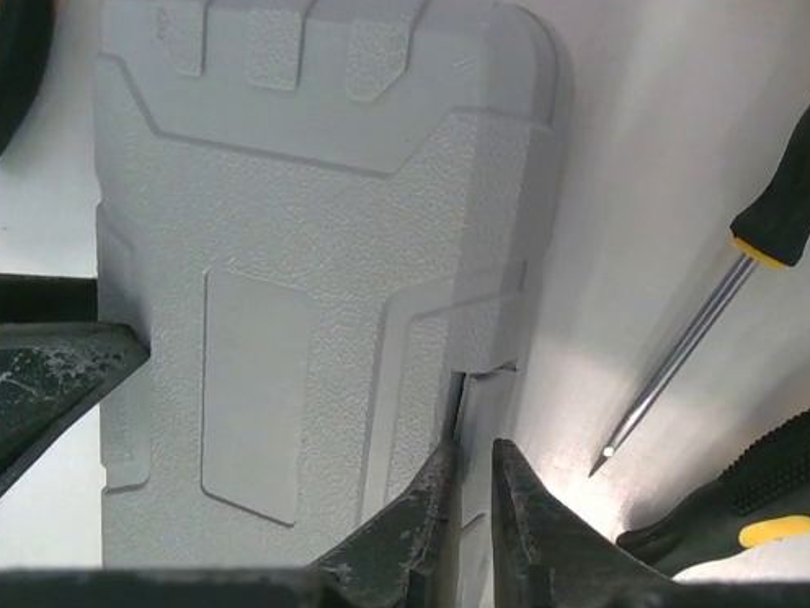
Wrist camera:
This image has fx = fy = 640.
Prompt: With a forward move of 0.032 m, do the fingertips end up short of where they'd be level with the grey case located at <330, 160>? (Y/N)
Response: Y

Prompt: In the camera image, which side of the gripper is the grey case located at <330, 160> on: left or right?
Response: left

